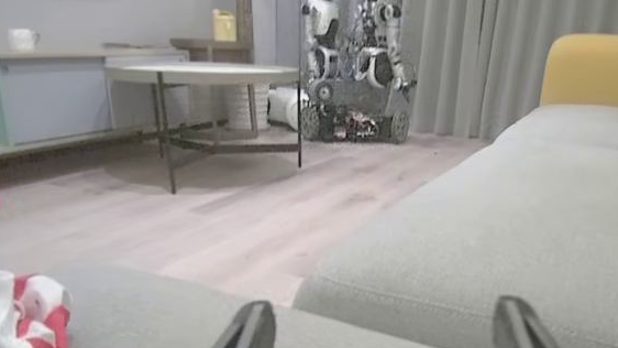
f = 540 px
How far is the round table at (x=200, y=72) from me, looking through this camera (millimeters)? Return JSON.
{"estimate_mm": 2195}
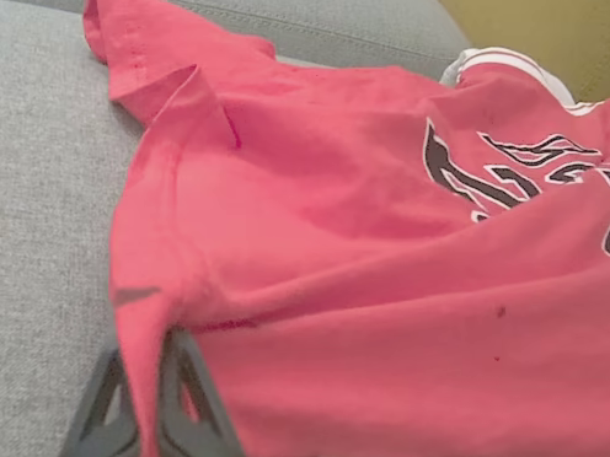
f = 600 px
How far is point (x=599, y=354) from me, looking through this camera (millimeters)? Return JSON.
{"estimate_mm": 205}
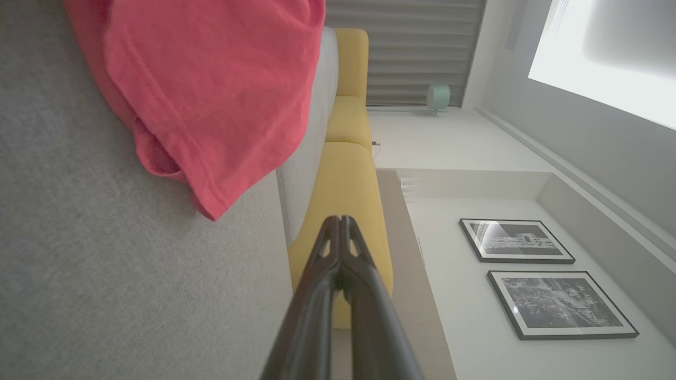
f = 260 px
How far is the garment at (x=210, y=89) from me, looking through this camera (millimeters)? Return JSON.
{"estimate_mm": 135}
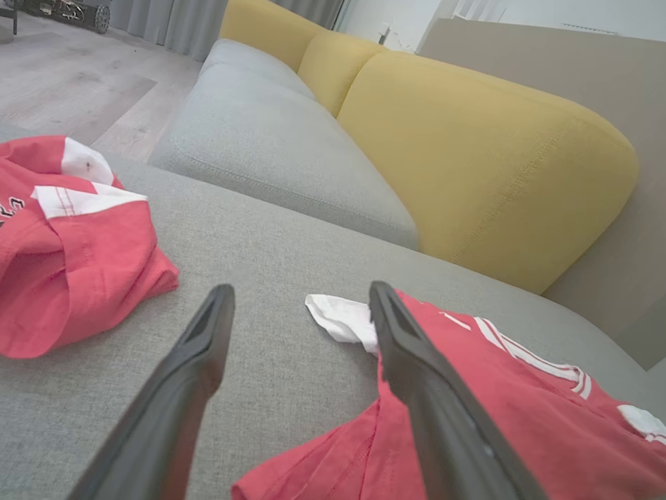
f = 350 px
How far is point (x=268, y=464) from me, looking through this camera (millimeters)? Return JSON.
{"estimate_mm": 164}
